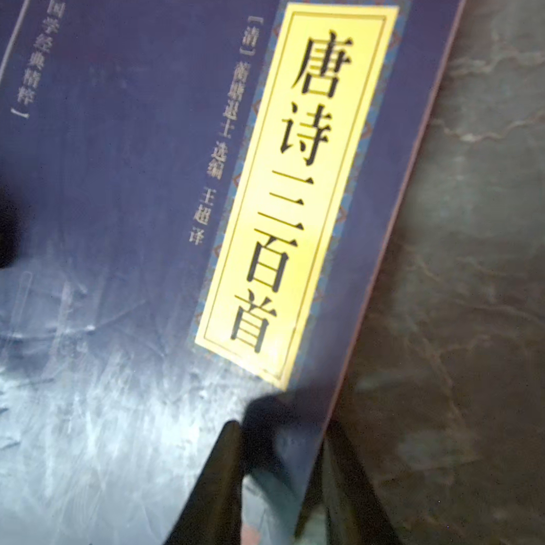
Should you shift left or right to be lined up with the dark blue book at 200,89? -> With respect to the fingers, the dark blue book at 200,89 is located on the left.
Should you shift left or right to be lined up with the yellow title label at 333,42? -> With respect to the fingers, the yellow title label at 333,42 is located on the right.
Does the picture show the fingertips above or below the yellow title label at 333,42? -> In the picture, the fingertips are below the yellow title label at 333,42.
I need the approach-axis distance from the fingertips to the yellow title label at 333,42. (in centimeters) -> Measured along the approach axis, the fingertips are short of the yellow title label at 333,42 by 4.5 cm.
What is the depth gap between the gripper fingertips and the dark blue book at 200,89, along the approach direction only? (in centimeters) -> The forward offset of the dark blue book at 200,89 from the gripper's fingertips along the gripper's pointing direction is 5.1 cm.
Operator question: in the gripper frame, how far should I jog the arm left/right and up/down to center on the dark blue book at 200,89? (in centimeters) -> Aligning the claw with the dark blue book at 200,89 in the gripper's own frame takes 2.6 cm left and 8.0 cm up.
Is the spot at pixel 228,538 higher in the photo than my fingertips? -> No.
